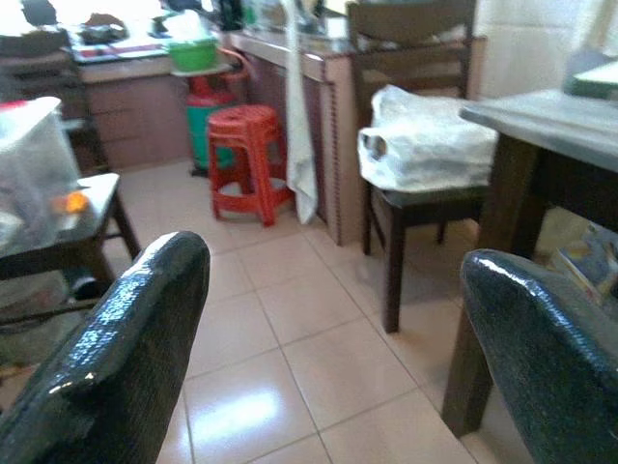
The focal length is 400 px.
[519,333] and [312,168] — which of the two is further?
[312,168]

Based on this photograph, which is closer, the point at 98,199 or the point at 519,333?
the point at 519,333

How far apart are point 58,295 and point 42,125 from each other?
1.483 feet

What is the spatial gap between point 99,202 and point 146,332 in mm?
1094

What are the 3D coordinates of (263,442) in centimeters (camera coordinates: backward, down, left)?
(-91.0, 48.7, 11.7)

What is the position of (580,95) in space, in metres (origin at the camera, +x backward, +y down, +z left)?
(-0.554, -0.191, -0.375)

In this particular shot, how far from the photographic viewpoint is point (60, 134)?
1.040 meters

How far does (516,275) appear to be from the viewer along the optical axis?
0.267ft

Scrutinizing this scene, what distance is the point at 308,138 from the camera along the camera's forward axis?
1.450 metres

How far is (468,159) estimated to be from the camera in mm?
935

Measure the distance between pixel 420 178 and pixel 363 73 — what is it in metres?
0.415

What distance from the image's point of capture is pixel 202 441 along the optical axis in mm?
920

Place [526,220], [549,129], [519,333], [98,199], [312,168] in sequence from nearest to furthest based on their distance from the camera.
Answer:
[519,333]
[549,129]
[526,220]
[98,199]
[312,168]

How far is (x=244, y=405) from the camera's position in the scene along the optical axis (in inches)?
39.00

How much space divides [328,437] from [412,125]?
76.6 centimetres

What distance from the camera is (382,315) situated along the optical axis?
114.9 centimetres

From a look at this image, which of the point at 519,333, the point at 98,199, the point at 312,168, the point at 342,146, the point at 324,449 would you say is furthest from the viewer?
the point at 312,168

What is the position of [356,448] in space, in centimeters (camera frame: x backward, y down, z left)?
(-88.5, 48.6, -9.7)

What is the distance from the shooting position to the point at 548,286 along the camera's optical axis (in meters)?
0.074

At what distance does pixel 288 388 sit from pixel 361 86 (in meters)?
0.877

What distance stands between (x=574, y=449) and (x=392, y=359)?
3.540 feet

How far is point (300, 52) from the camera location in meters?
1.286

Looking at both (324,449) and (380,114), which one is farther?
(380,114)
